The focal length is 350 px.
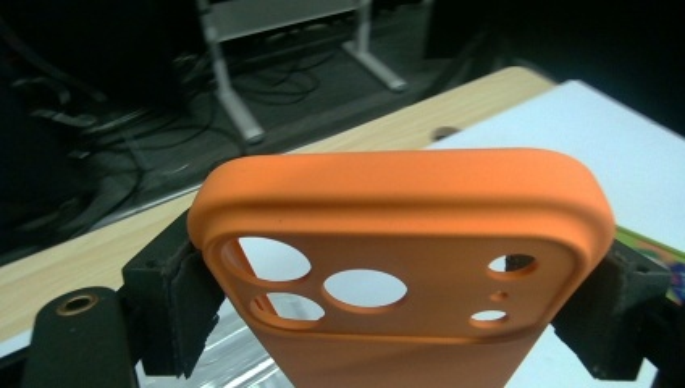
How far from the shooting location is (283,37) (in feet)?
6.775

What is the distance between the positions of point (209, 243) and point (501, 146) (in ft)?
1.494

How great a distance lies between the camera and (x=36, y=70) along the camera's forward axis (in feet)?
4.110

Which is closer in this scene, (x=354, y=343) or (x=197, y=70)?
(x=354, y=343)

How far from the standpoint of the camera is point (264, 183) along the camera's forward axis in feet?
0.204

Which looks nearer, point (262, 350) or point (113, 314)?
point (113, 314)

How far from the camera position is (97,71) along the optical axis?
1.347 metres

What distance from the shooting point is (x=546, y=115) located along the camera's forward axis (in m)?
0.490

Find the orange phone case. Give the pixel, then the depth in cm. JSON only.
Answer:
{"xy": [404, 243], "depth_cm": 5.9}

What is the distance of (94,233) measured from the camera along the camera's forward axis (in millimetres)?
382

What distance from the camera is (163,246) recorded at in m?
0.073

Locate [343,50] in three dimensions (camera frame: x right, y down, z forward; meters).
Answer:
(0.004, -0.811, 1.980)

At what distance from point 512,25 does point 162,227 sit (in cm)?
159.5

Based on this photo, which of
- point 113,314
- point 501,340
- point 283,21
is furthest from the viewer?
point 283,21

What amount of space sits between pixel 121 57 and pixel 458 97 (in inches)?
49.83

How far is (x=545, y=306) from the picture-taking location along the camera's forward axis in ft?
0.233

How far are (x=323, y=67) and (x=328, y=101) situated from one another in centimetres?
29.9

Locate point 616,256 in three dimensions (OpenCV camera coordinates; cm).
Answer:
(5.3, 1.2, 6.8)
